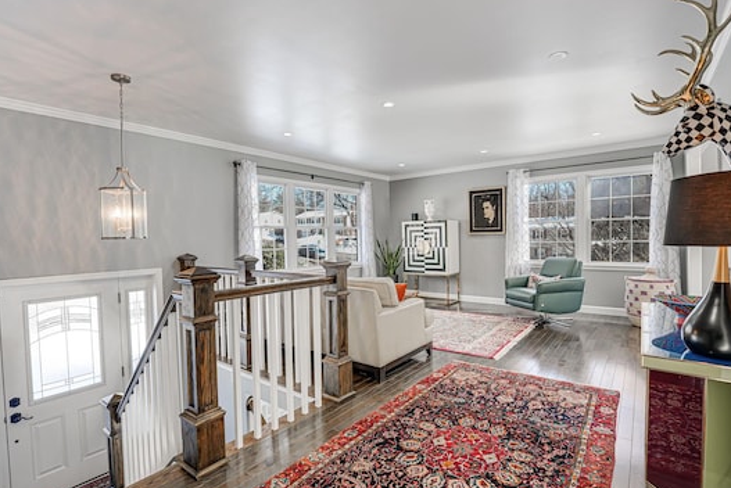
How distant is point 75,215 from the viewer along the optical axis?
12.2 feet

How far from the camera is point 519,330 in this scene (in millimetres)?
4816

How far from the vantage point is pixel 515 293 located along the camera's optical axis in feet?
17.1

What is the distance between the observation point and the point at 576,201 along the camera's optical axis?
231 inches

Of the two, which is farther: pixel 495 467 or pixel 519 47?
pixel 519 47

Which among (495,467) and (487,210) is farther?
(487,210)

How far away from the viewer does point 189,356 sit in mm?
2123

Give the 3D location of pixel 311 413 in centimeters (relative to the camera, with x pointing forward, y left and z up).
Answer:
(272, 39, -125)

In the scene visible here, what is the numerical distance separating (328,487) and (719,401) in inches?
73.0

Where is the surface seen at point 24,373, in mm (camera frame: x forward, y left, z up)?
(3406, 3083, -1178)

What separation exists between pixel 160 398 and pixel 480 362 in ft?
9.26

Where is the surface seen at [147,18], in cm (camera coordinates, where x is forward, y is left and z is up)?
(216, 124, 129)

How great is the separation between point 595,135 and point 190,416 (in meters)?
5.44

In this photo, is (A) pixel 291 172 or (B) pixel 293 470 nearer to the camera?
(B) pixel 293 470

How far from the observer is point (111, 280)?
399 centimetres

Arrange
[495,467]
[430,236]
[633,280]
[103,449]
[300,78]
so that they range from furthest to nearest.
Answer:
[430,236] > [633,280] > [103,449] > [300,78] > [495,467]

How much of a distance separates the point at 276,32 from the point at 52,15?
3.98ft

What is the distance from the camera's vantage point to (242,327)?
3952mm

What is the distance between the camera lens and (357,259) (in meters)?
7.31

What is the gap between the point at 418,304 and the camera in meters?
3.68

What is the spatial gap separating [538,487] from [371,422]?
1.09m

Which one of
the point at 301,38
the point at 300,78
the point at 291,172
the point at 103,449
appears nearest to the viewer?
the point at 301,38

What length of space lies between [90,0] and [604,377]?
14.8 ft
